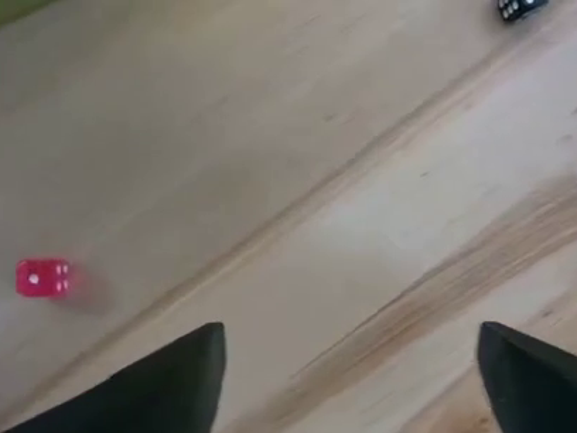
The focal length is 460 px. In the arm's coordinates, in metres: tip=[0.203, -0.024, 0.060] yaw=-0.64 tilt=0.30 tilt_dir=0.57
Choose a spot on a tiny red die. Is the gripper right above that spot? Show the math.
Tiny red die: at (43, 278)
Where the gripper would land: (319, 294)
Gap right in the image: about -0.100 m
Gap up in the image: about 0.008 m
Image right, in the arm's axes = (cos(yaw), sin(yaw)) = (cos(-0.64), sin(-0.64)) = (0.802, -0.597)
Image up, in the arm's axes = (-sin(yaw), cos(yaw)) = (0.597, 0.802)
Move = gap right * image right + gap up * image up = -0.100 * (0.802, -0.597) + 0.008 * (0.597, 0.802) = (-0.075, 0.066) m
New position = tip + move = (0.203, -0.024) + (-0.075, 0.066) = (0.128, 0.042) m
Length of the move = sqrt((-0.075)^2 + 0.066^2) = 0.100 m
Lined up (within 0.02 m)? 0.100 >= 0.02, so no
